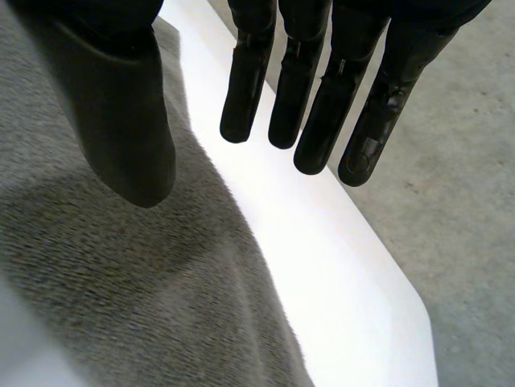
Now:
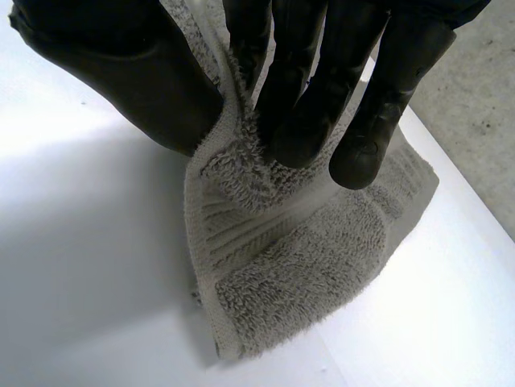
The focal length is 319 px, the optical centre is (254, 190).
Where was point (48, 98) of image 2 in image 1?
out of view
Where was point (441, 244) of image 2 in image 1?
[288, 221]
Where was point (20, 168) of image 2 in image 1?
out of view
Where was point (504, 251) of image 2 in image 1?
[346, 218]
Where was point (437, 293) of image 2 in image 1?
[280, 266]
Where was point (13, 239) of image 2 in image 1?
out of view
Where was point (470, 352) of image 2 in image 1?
[305, 311]
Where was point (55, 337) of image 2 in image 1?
out of view
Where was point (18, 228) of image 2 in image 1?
out of view
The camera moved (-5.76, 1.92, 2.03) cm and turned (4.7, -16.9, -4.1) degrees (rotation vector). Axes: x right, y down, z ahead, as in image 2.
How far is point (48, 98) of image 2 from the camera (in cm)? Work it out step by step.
In image 1: out of view, so can't triangulate
Estimated depth ~ 21.8 cm
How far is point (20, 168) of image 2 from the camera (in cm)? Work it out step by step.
In image 1: out of view, so can't triangulate
Estimated depth ~ 18.7 cm
